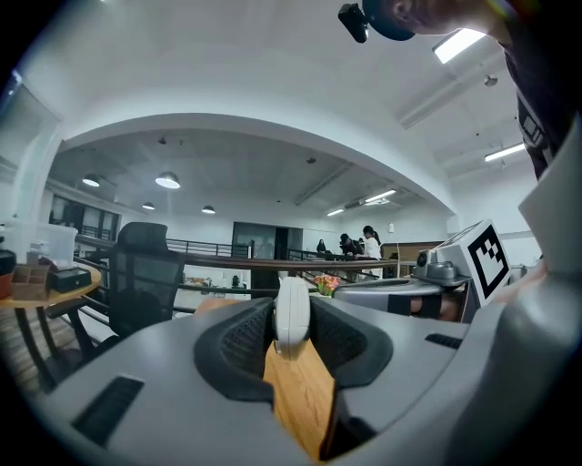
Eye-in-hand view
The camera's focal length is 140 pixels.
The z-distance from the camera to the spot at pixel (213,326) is 0.06 m.
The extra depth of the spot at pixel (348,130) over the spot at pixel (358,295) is 1.24 m.
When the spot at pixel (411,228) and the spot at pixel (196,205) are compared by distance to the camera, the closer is the spot at pixel (411,228).
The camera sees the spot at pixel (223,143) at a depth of 2.90 m.
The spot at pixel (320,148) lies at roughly 1.36 m from the camera.
